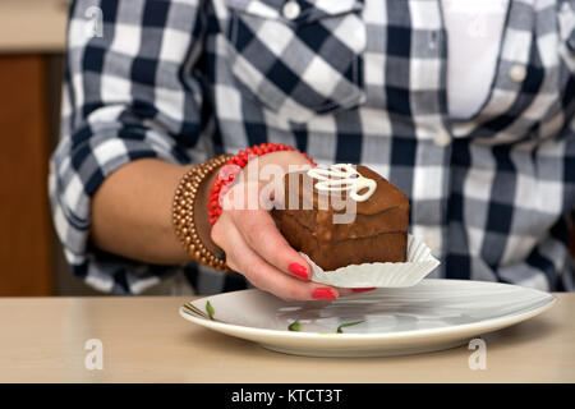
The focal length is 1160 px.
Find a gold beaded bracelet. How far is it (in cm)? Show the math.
Location: (189, 214)
Opposite edges: (194, 166), (198, 261)
Size in the image = √((198 - 194)² + (261 - 166)²) = 95 px
Real size ≈ 6.1 cm
Depth = focal length × real size / size in the image = 1160 × 6.1 / 95 = 74.5 cm
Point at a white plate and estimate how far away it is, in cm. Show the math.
Location: (377, 317)
Opposite edges: (185, 317), (553, 302)
Size in the image = √((553 - 185)² + (317 - 302)²) = 368 px
Real size ≈ 20.2 cm
Depth = focal length × real size / size in the image = 1160 × 20.2 / 368 = 63.7 cm
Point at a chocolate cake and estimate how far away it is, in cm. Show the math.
Location: (359, 212)
Opposite edges: (274, 210), (406, 229)
Size in the image = √((406 - 274)² + (229 - 210)²) = 133 px
Real size ≈ 7.2 cm
Depth = focal length × real size / size in the image = 1160 × 7.2 / 133 = 62.8 cm
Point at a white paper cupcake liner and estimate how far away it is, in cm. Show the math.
Location: (381, 270)
Opposite edges: (312, 280), (438, 261)
Size in the image = √((438 - 312)² + (280 - 261)²) = 127 px
Real size ≈ 6.7 cm
Depth = focal length × real size / size in the image = 1160 × 6.7 / 127 = 61.2 cm
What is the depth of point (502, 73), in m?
0.90
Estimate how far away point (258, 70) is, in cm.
93.8
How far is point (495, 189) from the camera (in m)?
0.94
